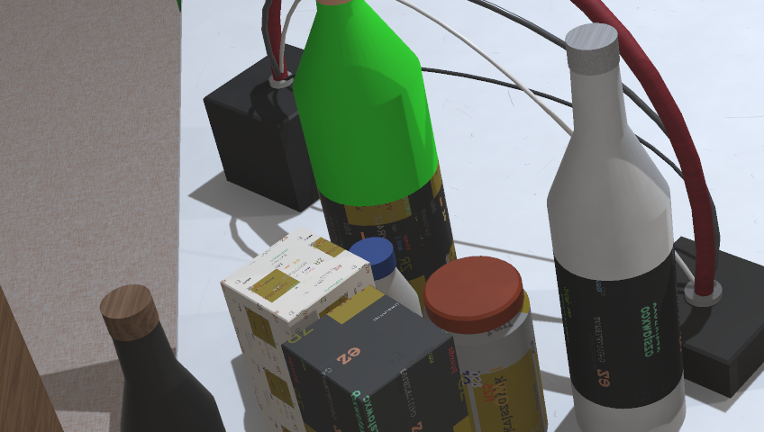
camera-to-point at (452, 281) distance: 93 centimetres.
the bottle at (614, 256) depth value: 87 centimetres.
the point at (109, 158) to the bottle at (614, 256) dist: 201 centimetres.
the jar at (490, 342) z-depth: 91 centimetres.
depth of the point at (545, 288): 112 centimetres.
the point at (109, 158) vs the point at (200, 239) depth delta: 151 centimetres.
